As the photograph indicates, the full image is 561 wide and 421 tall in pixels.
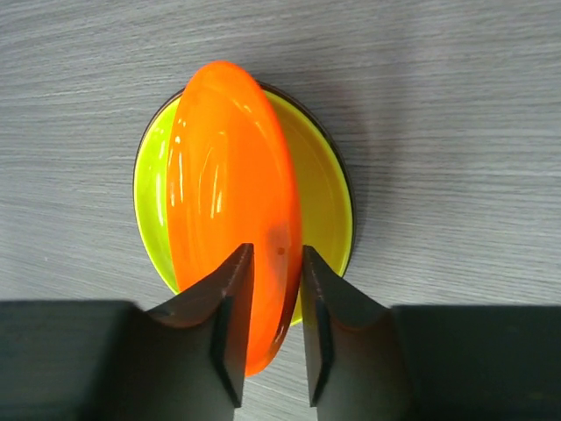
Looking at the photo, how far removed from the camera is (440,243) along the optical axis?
18.1 centimetres

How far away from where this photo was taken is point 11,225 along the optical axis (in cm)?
35.4

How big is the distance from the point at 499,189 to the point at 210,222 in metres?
0.145

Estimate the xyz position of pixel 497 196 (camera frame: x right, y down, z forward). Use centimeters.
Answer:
(10.5, -0.7, 16.5)

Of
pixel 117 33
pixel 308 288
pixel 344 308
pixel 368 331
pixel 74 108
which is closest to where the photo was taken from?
pixel 368 331

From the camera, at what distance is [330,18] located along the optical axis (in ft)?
0.589

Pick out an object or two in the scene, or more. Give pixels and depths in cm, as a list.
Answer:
- lime green plate (320, 193): 17.2 cm
- orange plate (219, 158): 17.2 cm

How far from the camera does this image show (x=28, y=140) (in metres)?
0.312

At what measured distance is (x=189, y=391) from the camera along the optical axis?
60mm

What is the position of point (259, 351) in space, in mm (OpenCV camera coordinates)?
(-9, 57, 139)

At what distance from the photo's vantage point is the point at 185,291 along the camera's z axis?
0.091 metres

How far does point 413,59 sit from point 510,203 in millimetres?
84

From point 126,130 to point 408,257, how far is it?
0.217 meters

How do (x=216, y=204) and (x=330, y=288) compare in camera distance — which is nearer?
(x=330, y=288)

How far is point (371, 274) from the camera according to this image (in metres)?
0.201

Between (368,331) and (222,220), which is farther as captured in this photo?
(222,220)

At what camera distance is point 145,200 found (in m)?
0.229

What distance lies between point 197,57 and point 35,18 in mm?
163
